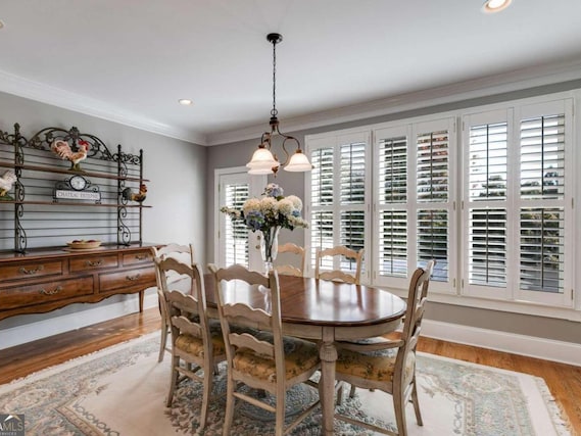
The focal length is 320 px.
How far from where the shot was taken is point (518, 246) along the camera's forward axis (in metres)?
3.08

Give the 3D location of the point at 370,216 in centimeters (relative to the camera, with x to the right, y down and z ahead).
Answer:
(96, -1, 390)

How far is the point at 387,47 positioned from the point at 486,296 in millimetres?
2544

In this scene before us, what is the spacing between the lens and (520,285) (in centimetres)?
310

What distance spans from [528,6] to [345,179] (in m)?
2.30

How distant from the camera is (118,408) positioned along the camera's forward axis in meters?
2.17

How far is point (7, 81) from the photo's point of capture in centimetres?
312

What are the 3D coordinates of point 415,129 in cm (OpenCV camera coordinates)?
(139, -99, 362)

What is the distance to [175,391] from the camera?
2.38 metres

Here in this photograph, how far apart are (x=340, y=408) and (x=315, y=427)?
28cm

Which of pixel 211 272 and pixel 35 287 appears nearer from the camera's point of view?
pixel 211 272

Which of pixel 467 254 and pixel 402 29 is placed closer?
pixel 402 29

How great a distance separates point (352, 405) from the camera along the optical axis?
2235mm

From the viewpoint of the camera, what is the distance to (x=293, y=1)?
2.07 metres

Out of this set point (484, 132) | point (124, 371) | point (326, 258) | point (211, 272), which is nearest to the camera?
point (211, 272)

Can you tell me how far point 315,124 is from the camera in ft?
14.2

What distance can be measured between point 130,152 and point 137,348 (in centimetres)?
254

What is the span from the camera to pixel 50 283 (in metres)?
2.95

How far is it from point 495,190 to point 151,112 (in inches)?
162

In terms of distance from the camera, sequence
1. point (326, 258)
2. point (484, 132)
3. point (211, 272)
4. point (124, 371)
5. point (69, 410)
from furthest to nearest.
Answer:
point (326, 258)
point (484, 132)
point (124, 371)
point (69, 410)
point (211, 272)

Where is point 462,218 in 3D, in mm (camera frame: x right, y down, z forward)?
(1772, -1, 3363)

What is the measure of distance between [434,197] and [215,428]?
295 cm

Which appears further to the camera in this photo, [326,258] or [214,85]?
[326,258]
